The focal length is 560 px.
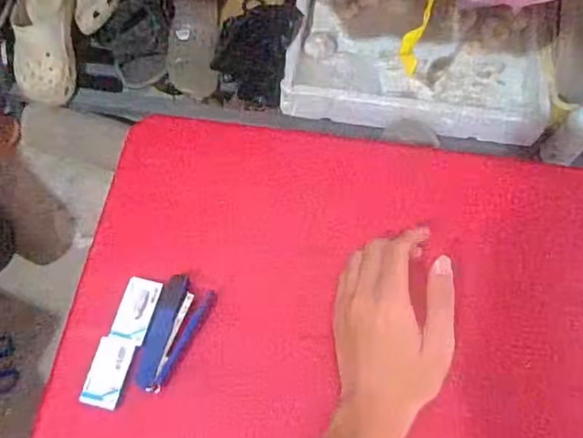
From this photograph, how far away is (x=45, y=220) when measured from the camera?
3.457ft

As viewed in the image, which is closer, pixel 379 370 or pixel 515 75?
pixel 379 370

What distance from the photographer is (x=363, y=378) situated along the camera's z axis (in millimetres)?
420

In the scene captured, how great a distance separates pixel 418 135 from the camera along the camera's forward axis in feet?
3.072

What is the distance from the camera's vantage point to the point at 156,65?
42.23 inches

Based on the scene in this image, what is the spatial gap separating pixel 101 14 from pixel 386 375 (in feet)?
2.915

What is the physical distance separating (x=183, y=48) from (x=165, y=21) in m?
0.092

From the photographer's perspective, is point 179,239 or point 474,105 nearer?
point 179,239

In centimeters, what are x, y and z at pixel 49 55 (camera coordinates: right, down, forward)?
(-42.2, -28.4, 97.6)

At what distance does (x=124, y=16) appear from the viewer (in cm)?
103.8

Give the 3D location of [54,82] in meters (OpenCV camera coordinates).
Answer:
(-0.418, -0.240, 0.987)

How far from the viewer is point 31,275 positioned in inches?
41.19

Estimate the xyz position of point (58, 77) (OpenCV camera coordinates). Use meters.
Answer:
(-0.414, -0.251, 0.993)

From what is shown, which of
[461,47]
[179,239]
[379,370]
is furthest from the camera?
[461,47]

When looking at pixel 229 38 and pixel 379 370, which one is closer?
pixel 379 370

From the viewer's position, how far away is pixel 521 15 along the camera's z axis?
3.371 ft

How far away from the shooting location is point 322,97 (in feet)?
3.038

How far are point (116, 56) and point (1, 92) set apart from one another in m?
0.227

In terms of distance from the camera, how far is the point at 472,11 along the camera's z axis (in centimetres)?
102.8

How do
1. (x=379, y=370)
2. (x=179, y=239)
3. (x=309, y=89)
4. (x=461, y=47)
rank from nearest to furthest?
1. (x=379, y=370)
2. (x=179, y=239)
3. (x=309, y=89)
4. (x=461, y=47)

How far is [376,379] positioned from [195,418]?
0.718 feet

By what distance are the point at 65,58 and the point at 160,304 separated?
710 millimetres

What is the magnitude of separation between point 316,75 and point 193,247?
542 mm
